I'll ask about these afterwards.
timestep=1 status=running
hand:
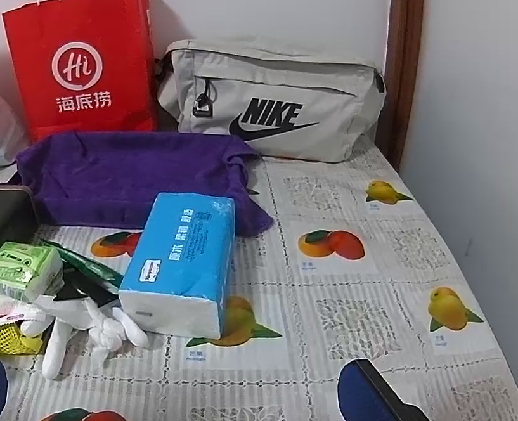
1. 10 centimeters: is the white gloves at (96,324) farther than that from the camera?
Yes
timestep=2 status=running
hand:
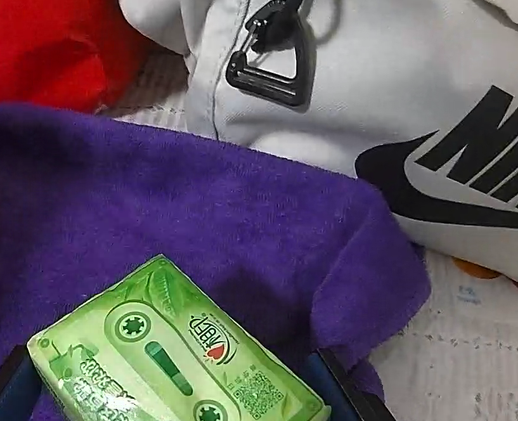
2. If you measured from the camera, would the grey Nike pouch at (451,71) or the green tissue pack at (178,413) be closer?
green tissue pack
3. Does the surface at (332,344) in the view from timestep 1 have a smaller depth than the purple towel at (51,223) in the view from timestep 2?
No
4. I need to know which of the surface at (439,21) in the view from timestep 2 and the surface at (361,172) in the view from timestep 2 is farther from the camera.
surface at (361,172) in the view from timestep 2
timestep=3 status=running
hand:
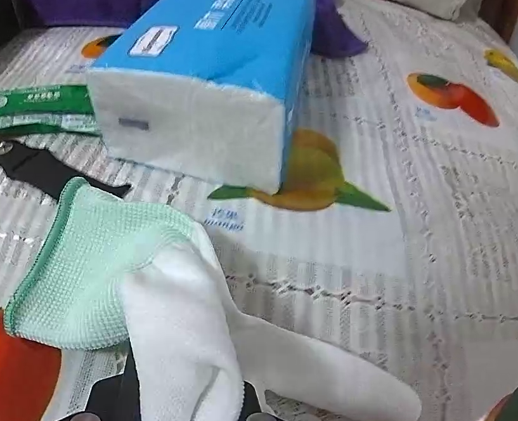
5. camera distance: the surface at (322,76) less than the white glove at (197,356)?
No
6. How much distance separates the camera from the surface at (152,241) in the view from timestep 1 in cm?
36.3
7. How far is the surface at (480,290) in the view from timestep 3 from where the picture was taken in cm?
16.6
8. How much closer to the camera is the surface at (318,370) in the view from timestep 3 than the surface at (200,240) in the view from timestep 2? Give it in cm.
4.5
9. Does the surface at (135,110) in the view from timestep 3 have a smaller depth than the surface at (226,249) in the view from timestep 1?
Yes
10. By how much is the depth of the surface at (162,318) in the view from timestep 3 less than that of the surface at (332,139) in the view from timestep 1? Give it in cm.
54.0
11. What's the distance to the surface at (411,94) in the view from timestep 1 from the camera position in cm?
76.9
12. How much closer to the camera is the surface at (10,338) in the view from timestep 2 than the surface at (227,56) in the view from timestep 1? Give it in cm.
44.5
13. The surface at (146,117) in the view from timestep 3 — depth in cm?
16.4
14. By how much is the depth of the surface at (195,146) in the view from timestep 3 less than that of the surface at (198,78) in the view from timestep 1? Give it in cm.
42.8
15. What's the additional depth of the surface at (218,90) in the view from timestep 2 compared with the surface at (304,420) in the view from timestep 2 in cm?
6.6
